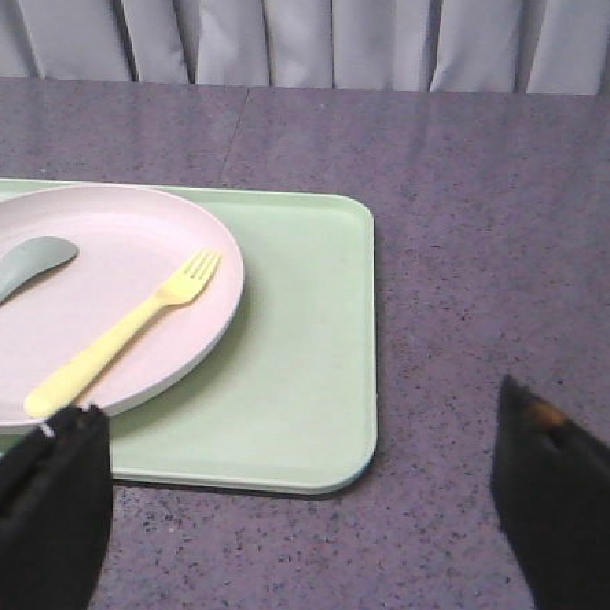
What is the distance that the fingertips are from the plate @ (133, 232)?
15.8 inches
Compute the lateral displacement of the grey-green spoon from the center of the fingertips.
Left by 7.0 inches
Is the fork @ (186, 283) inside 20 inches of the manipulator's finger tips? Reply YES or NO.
YES
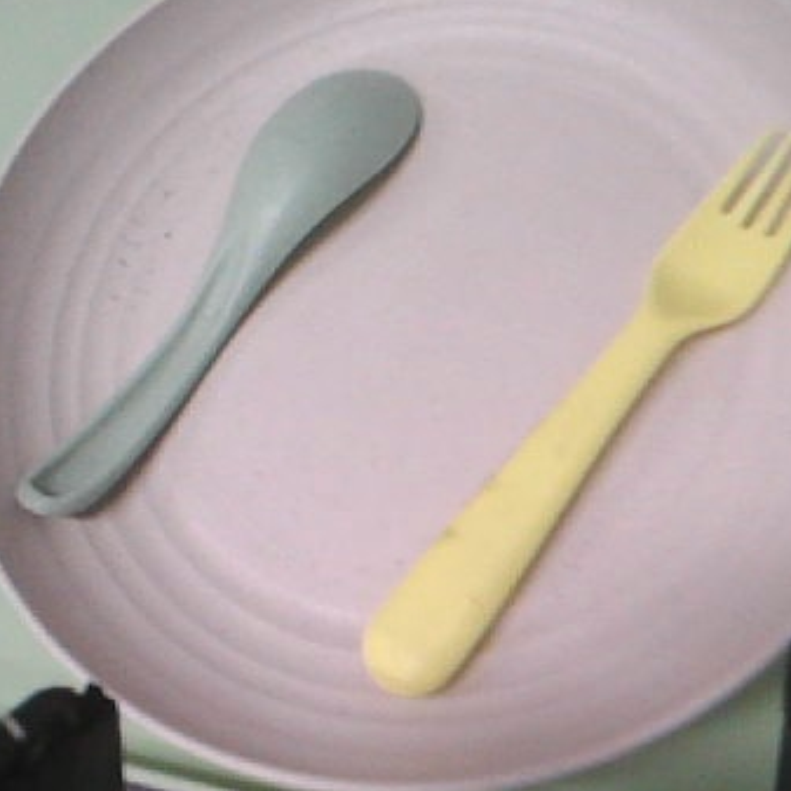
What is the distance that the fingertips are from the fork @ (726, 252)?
7.4 inches
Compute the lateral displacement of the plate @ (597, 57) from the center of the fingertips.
Right by 1.6 inches
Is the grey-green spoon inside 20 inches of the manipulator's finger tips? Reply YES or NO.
YES
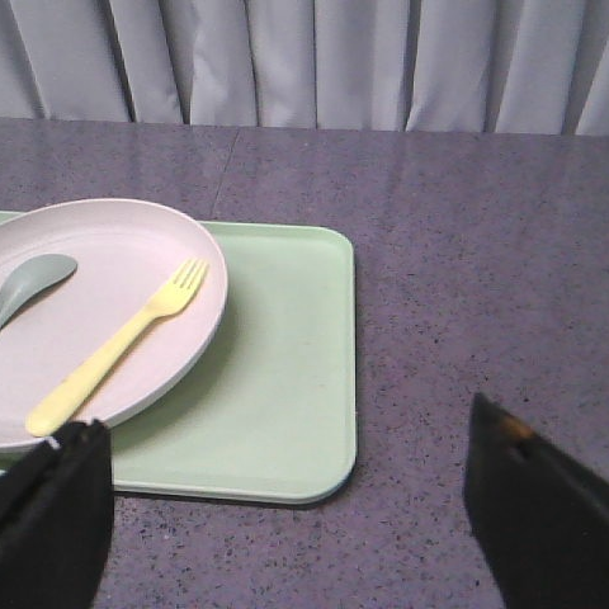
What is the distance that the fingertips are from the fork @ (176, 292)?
14.2 inches
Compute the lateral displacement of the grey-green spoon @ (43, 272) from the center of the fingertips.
Left by 7.1 inches
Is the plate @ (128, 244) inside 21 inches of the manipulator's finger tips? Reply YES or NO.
YES
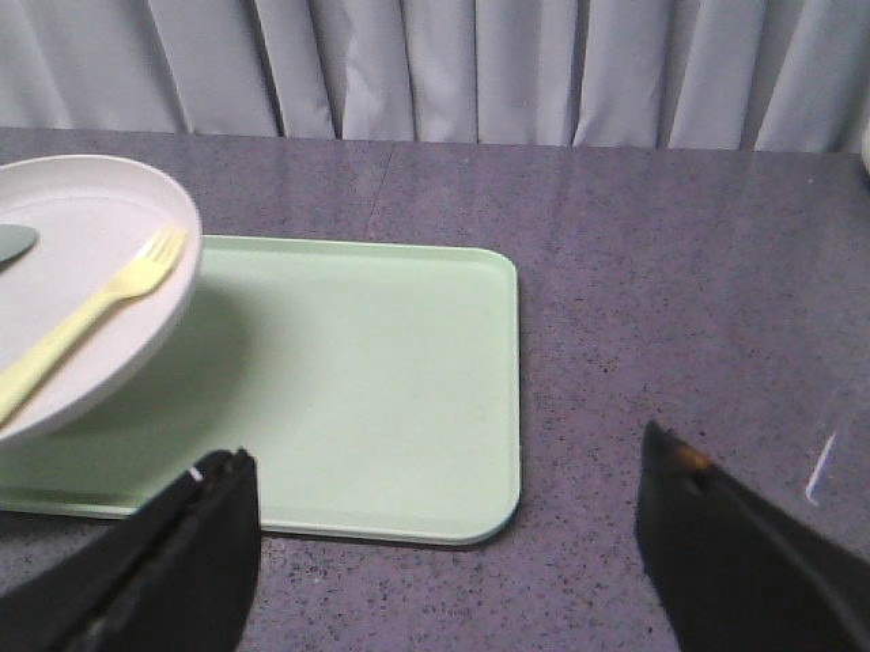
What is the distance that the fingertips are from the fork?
12.9 inches
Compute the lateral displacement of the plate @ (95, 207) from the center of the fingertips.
Left by 8.8 inches
